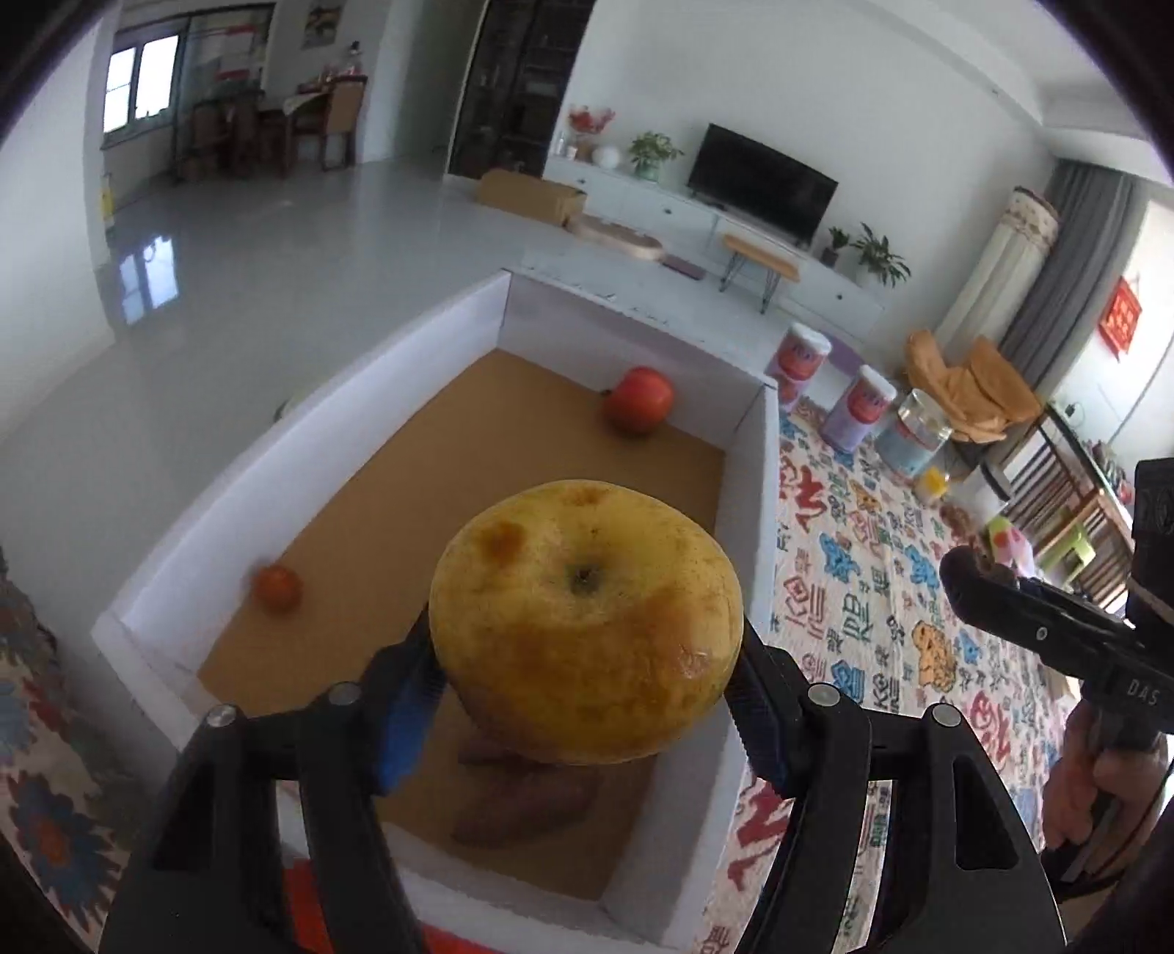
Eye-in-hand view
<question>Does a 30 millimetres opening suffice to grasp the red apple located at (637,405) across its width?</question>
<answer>Nope</answer>
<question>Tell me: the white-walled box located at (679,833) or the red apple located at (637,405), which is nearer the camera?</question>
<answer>The white-walled box</answer>
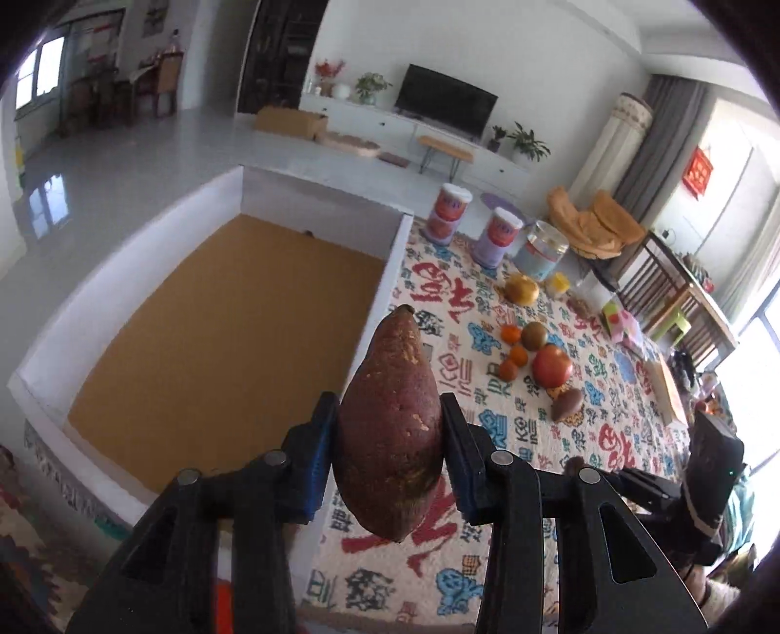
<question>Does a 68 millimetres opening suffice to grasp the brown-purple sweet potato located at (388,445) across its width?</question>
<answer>Yep</answer>
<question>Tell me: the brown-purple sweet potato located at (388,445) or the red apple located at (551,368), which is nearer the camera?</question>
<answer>The brown-purple sweet potato</answer>
